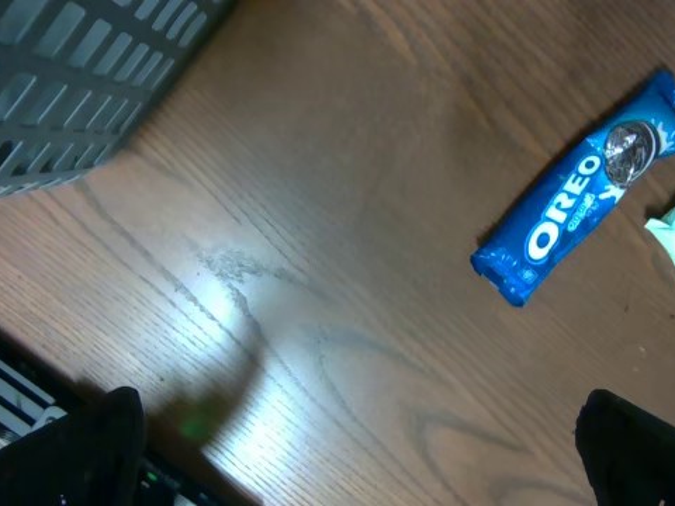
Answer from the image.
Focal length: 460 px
<question>Tell me the distance from the viewpoint to point <11, 134>.</question>
<answer>22 centimeters.</answer>
<question>Of the two, point <457, 224> and point <177, 44>, which one is farther back?</question>
<answer>That would be point <457, 224>.</answer>
<question>Distance of point <585, 28> relative to point <21, 368>?</question>
<answer>Roughly 52 centimeters in a straight line.</answer>
<question>What is the distance between the camera and point <585, 28>?</question>
<answer>It's about 33 centimeters away.</answer>
<question>Depth to point <123, 276>, please.</question>
<answer>Maybe 38 centimeters.</answer>
